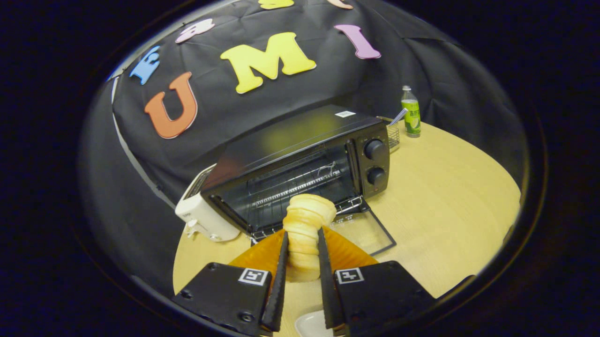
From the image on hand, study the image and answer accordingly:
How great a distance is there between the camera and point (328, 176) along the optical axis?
34.8cm

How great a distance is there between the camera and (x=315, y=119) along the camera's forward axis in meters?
0.295

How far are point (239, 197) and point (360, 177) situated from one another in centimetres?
25.5

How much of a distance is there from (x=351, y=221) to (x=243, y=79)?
0.650 m

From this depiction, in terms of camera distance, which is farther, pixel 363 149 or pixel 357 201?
pixel 357 201

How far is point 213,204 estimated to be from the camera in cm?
22.0

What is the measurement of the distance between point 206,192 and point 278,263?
189 mm

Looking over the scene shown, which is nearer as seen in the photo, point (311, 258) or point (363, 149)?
point (311, 258)

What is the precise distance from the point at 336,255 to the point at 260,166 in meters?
0.157

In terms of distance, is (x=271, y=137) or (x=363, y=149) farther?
(x=271, y=137)

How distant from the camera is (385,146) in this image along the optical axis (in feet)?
0.714

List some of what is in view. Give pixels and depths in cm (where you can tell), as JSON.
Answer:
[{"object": "black toaster oven", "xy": [300, 159], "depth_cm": 20.6}, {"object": "small wire basket", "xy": [393, 133]}, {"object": "white dish", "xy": [310, 324]}, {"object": "wooden table", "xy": [445, 196]}, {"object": "white pop-up toaster", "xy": [204, 215], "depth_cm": 25.1}, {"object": "green drink bottle", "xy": [411, 114], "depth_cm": 35.4}]

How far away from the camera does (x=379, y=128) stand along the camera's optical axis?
0.202 meters

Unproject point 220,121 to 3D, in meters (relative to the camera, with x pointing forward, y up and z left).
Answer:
(0.500, 0.225, 0.333)

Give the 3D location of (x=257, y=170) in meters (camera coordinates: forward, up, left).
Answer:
(0.198, 0.001, 0.063)

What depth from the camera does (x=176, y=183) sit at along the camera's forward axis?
0.562 metres

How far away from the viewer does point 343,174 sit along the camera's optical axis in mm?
314

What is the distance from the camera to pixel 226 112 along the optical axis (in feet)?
1.610
